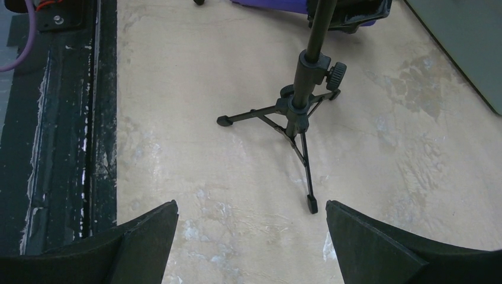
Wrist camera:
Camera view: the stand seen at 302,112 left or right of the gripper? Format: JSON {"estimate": "right"}
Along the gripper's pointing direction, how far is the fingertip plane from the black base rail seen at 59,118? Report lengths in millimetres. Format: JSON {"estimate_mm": 209}
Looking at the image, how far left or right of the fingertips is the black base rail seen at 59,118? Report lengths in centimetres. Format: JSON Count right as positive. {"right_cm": -27.1}
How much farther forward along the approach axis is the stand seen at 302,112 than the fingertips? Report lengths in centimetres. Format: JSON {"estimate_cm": 11.8}
